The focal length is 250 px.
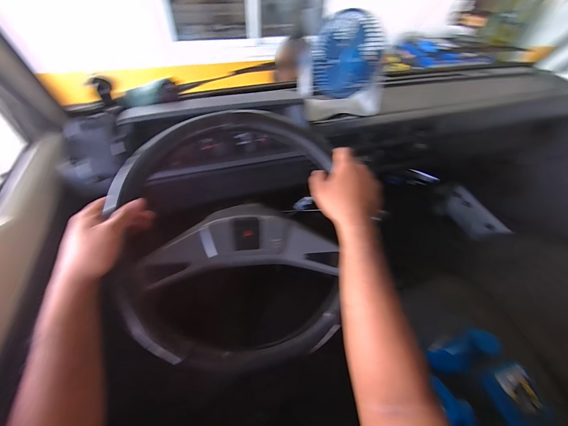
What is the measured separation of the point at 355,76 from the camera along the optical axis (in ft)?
2.06

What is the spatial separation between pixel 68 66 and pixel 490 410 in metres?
1.92

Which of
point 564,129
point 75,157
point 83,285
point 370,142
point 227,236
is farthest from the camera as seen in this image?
point 564,129

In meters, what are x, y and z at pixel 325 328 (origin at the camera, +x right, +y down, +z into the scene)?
(0.064, 0.178, 0.389)

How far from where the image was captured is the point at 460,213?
139.0cm

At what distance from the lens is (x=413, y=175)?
3.456 ft

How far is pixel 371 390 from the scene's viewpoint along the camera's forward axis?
1.024ft

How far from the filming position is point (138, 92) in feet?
1.91

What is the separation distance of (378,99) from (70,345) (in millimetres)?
771

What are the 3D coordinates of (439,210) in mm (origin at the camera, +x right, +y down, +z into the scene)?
(915, -17, 1486)

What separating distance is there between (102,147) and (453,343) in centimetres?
77.9

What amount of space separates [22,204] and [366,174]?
1.878ft

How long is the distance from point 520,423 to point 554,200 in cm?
94.5

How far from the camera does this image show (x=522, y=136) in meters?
1.10

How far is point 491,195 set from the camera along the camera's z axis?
1245 mm

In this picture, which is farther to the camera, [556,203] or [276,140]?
[556,203]

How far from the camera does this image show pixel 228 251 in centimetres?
40.7

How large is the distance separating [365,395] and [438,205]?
1.45 m

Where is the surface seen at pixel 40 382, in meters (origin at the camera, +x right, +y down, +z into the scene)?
(-0.263, 0.184, 0.275)

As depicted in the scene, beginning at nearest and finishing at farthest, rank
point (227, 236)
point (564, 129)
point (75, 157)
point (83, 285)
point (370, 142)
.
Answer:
1. point (83, 285)
2. point (227, 236)
3. point (75, 157)
4. point (370, 142)
5. point (564, 129)

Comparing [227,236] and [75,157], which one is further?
[75,157]

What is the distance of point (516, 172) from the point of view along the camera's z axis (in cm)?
112.7

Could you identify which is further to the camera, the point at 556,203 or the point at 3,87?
the point at 556,203
